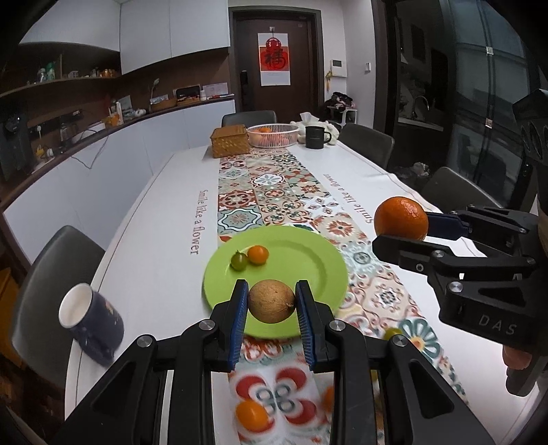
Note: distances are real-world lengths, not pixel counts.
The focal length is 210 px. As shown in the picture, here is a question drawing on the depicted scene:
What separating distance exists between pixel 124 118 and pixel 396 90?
8.258 ft

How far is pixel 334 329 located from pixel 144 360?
7.3 cm

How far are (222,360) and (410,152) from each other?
252.2cm

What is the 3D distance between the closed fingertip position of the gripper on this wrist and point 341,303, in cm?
17.3

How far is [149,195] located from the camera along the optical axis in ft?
2.00

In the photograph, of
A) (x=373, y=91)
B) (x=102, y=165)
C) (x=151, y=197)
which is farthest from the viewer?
(x=373, y=91)

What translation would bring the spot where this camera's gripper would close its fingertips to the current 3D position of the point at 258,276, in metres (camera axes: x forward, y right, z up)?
(0.197, -0.021, -0.035)

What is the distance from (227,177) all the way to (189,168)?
0.23m

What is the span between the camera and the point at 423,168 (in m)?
1.80

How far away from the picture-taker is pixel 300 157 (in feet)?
2.56

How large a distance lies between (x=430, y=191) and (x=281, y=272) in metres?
0.53

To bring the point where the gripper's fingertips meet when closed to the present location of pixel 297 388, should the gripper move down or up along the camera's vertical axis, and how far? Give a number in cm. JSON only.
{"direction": "down", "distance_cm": 14.4}

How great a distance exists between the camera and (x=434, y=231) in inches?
4.75

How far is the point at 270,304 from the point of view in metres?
0.10

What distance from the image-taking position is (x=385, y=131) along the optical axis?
5.333 ft

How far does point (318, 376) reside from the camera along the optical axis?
20.3cm

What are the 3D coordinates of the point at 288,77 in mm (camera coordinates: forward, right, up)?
(1870, 188, 1728)

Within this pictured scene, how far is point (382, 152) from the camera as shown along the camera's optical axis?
0.72m

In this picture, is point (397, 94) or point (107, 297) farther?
point (397, 94)

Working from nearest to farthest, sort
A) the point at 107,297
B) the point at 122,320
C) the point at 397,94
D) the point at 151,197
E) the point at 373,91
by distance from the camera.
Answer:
the point at 122,320 < the point at 107,297 < the point at 151,197 < the point at 397,94 < the point at 373,91

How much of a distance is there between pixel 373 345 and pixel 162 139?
2.08 m

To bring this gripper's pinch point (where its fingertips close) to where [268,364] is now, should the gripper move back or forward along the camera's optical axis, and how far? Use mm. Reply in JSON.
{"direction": "forward", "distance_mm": 89}

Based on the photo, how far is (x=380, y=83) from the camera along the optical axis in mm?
1333

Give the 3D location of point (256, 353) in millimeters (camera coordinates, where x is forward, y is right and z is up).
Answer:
(233, -19, -151)

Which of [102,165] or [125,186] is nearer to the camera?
[102,165]

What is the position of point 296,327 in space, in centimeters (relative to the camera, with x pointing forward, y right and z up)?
(24.2, 3.1, -11.7)

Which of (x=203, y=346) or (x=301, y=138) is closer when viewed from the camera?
(x=203, y=346)
